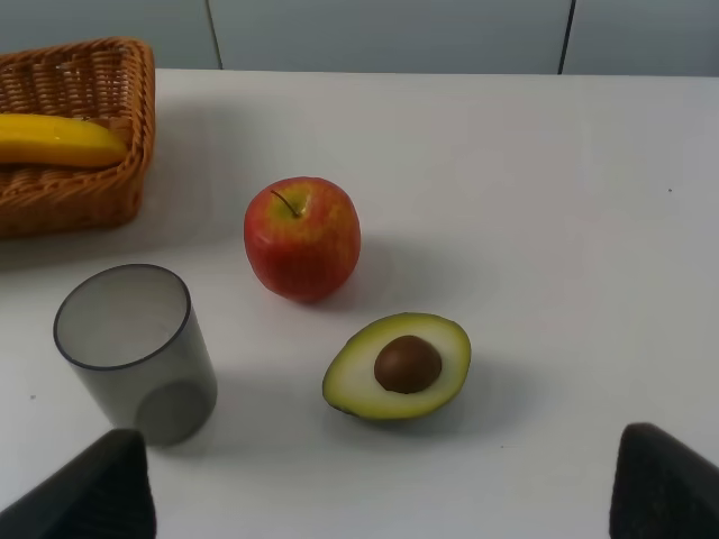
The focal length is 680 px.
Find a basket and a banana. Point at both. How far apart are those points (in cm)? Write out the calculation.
Basket: pixel (107, 193), depth ≈ 50.5 cm
Banana: pixel (56, 143), depth ≈ 55.5 cm
Offset in the image plane ≈ 7.5 cm
Depth offset = 55.5 - 50.5 = 5.0 cm
Straight-line distance = √(offset in the image plane² + depth offset²) = √(7.5² + 5.0²) = 9.0 cm
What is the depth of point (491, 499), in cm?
39.0
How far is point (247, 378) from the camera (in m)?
0.448
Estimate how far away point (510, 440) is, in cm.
41.3
